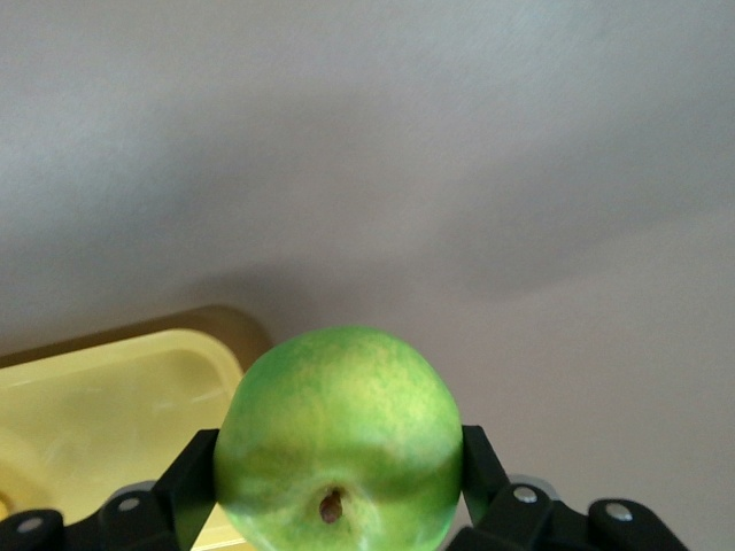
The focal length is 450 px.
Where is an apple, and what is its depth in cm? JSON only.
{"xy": [338, 450], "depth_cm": 11.7}
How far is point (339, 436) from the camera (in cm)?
11.8
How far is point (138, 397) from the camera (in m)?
0.34
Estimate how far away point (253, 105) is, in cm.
26.0
